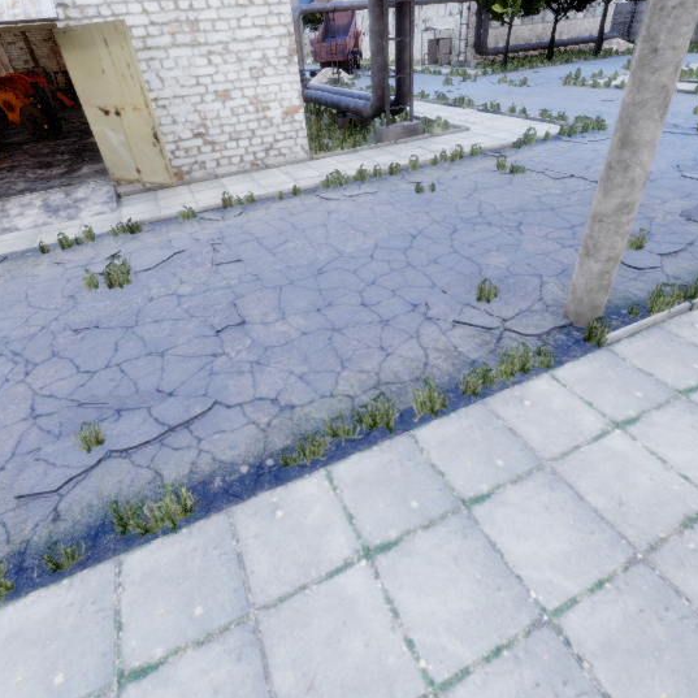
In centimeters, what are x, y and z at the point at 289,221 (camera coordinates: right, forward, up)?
(-144, 992, 310)

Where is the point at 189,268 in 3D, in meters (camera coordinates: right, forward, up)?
(-3.22, 8.30, 1.64)

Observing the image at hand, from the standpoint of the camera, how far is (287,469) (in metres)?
4.41

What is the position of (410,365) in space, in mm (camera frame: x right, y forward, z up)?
(810, 5522, -211)

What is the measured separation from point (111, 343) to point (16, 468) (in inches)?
88.5

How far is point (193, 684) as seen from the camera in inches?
121

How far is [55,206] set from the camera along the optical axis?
11682 millimetres

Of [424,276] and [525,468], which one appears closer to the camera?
[525,468]

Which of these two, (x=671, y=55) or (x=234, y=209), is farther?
(x=234, y=209)

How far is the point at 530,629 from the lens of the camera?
3.17 meters

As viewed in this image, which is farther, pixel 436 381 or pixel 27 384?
pixel 27 384

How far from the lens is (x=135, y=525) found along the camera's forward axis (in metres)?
3.79

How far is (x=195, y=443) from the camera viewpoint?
477 cm

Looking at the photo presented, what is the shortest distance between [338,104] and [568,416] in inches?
691

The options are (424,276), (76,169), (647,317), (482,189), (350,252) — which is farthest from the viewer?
(76,169)

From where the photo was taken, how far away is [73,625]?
3.43 meters

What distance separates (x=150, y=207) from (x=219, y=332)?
7.32m

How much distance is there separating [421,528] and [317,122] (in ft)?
60.6

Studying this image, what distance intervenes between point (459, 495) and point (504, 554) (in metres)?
0.61

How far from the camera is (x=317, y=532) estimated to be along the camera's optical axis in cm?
387

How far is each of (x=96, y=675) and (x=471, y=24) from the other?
1855 inches

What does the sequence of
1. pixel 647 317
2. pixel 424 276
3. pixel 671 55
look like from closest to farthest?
pixel 671 55, pixel 647 317, pixel 424 276

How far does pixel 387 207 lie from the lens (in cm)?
1018
